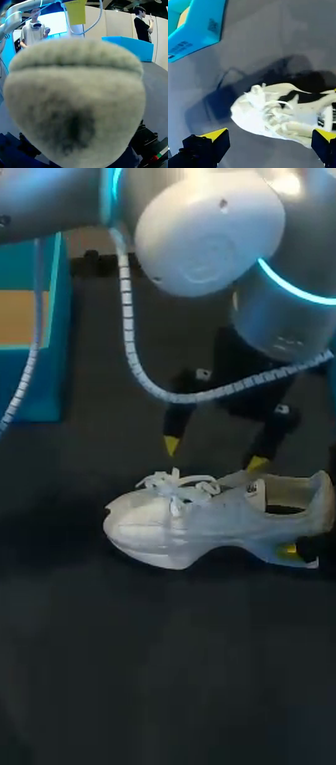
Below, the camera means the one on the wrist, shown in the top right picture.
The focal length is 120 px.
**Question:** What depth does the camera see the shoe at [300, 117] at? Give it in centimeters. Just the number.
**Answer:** 15.3

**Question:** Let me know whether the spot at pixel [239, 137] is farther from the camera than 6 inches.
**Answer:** Yes.

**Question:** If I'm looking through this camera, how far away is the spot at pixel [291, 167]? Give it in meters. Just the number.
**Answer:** 0.239

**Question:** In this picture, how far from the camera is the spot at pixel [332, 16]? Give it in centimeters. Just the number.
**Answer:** 20.1

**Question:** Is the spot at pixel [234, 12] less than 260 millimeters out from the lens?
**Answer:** No.

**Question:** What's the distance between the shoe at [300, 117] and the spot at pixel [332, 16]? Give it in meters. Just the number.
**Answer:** 0.255

